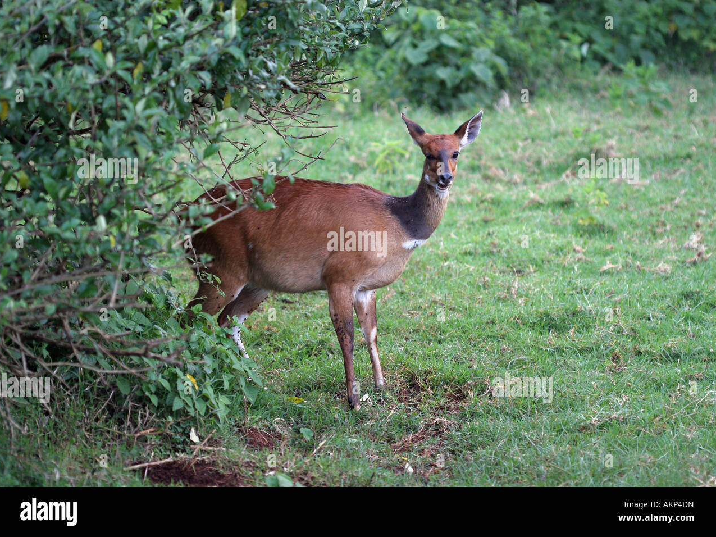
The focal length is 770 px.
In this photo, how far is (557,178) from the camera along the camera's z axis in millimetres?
9534

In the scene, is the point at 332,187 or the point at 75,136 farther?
the point at 332,187

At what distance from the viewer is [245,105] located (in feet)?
14.3

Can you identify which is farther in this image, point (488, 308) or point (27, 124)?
point (488, 308)

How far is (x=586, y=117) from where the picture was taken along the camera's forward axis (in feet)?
36.7

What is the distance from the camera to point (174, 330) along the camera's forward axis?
4.92 metres

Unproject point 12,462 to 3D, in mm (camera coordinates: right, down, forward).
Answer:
(-1856, 1043, 4139)

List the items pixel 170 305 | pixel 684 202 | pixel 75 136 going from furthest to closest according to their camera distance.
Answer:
pixel 684 202
pixel 170 305
pixel 75 136

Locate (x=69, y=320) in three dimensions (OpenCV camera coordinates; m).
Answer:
(-1.78, 0.32, 4.74)

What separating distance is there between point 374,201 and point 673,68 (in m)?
9.93

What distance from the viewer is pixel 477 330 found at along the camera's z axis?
6376 mm

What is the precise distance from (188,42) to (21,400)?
226 centimetres

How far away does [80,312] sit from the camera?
12.6ft

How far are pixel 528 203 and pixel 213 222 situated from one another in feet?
18.4

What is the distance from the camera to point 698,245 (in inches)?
296

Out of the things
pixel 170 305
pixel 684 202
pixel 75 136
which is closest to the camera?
pixel 75 136

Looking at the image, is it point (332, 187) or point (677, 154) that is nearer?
point (332, 187)

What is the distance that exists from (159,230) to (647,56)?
456 inches

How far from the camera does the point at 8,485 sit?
13.1 feet

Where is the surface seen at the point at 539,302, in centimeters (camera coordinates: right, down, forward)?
(158, 30, 671)

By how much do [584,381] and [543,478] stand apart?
1244mm

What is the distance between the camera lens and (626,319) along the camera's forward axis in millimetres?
6323

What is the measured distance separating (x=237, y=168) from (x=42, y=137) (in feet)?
17.5
